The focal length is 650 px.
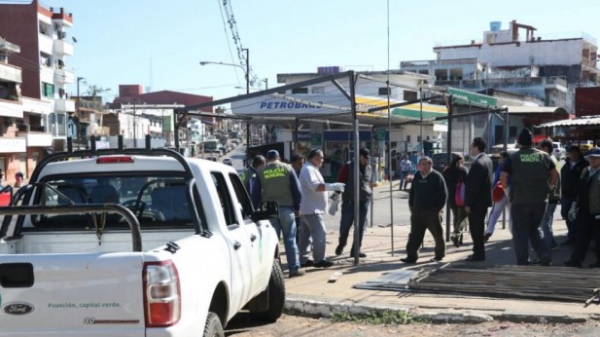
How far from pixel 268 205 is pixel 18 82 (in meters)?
51.6

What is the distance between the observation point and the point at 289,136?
125 feet

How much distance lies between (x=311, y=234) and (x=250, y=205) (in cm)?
321

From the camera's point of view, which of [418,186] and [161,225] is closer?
[161,225]

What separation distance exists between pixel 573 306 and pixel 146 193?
4.49 metres

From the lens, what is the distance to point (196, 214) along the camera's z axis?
5020mm

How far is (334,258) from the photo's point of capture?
1075 cm

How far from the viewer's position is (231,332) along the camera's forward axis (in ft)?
21.9

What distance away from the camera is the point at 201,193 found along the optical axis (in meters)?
5.25

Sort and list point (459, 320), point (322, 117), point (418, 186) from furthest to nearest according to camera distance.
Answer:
point (322, 117), point (418, 186), point (459, 320)

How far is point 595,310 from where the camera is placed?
6547 mm

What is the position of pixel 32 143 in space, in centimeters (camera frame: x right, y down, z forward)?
(-2228, -206, 5464)

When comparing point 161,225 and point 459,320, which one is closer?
point 161,225

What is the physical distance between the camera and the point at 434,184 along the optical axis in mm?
9676

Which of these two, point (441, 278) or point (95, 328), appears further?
point (441, 278)

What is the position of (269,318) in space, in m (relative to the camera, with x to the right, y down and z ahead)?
(-0.33, 1.64, 7.10)

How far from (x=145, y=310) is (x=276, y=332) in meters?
3.13

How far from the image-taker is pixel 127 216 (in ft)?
12.7

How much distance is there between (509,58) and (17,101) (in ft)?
173

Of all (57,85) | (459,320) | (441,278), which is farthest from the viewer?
(57,85)

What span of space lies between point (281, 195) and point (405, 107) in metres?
22.0

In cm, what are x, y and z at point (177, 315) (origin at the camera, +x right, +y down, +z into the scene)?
(-72, 86, 385)

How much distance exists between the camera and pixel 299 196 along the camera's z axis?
9.28 meters
